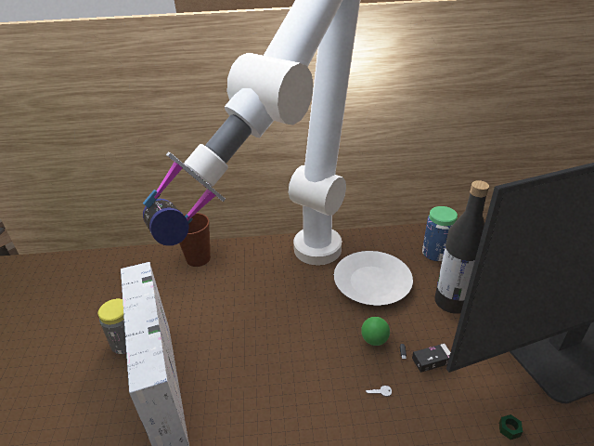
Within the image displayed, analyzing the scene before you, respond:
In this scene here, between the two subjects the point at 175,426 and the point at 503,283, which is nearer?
the point at 503,283

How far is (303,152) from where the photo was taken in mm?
1308

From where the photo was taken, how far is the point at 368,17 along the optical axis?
110.6 cm

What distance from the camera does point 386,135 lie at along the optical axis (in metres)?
1.30

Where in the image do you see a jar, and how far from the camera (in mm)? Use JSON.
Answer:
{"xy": [113, 324], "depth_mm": 877}

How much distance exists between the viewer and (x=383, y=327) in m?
0.90

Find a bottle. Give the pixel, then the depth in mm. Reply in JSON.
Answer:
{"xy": [165, 222], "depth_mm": 631}

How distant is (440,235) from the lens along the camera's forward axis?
3.510ft

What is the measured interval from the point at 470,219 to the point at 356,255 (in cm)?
32.4

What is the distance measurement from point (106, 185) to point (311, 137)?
666mm

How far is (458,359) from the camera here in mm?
757

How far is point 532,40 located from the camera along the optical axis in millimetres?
1174

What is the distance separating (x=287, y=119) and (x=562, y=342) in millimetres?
672

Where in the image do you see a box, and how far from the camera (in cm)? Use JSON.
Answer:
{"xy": [432, 357], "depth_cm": 87.6}

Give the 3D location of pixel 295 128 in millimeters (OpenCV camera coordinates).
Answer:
(-4, -258, 1262)

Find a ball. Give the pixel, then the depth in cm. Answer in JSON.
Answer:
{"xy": [375, 331], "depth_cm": 89.4}

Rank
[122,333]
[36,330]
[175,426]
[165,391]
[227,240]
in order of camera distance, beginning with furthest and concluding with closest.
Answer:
1. [227,240]
2. [36,330]
3. [122,333]
4. [175,426]
5. [165,391]

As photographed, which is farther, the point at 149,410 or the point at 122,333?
the point at 122,333

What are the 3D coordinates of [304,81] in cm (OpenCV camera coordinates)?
(1.2, -21.6, 70.2)

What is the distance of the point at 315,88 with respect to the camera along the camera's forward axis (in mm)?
948

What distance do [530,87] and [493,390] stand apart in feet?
2.74
